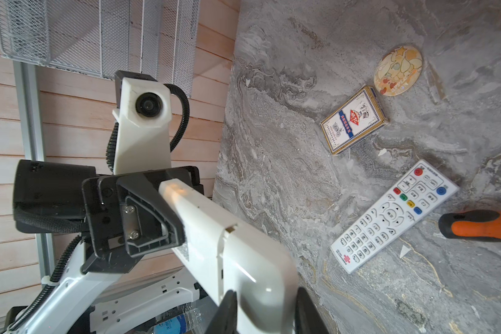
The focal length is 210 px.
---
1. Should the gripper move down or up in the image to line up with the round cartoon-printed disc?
up
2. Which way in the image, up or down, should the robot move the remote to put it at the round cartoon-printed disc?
up
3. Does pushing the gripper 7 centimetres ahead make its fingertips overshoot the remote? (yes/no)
no
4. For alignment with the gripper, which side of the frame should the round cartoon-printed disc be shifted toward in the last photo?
left
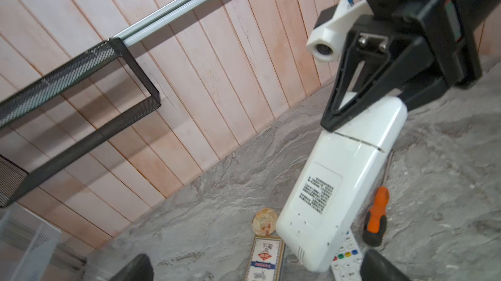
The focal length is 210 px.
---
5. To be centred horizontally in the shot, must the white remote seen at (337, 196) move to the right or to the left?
left
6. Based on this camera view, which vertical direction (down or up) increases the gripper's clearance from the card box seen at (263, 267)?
up
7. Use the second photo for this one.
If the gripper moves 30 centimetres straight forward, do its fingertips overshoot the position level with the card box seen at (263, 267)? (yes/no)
yes
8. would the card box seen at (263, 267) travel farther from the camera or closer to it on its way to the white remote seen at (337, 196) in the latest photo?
closer
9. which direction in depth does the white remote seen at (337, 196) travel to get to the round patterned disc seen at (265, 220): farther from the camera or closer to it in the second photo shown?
farther
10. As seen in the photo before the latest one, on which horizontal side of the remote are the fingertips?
left
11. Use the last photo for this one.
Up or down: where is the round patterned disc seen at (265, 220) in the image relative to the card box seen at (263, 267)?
up
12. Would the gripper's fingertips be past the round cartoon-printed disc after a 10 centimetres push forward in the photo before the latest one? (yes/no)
no
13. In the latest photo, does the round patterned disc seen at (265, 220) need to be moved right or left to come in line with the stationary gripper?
left
